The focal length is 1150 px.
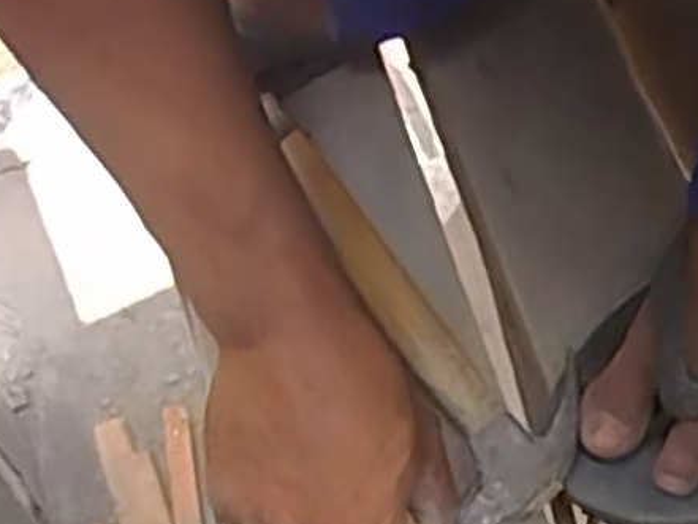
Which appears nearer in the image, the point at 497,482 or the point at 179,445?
the point at 497,482

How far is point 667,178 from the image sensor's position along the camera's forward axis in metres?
0.663

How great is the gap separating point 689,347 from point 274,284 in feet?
0.662

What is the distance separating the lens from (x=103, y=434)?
2.449 metres

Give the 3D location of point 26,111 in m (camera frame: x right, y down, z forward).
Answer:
(-0.801, -0.373, 2.845)

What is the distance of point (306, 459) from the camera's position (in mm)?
432

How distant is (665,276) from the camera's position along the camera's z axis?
0.532 m

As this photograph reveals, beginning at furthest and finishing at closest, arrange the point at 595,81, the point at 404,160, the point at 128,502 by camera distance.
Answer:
the point at 128,502
the point at 595,81
the point at 404,160

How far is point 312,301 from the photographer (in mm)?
428

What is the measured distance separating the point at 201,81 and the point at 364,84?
242 millimetres

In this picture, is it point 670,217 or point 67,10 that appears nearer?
point 67,10

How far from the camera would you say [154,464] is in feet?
7.905

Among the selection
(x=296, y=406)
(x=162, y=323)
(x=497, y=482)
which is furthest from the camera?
(x=162, y=323)

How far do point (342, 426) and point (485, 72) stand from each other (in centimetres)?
27.2

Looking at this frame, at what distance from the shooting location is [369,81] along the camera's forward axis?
642 millimetres

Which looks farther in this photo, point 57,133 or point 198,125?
point 57,133

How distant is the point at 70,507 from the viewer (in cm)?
235.2

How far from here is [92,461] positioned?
2.424 metres

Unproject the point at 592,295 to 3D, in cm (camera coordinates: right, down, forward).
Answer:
(12.2, 1.7, 58.0)

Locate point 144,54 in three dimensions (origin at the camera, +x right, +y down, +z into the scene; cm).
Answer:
(-7.1, -7.2, 39.7)

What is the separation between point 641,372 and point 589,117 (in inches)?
7.96
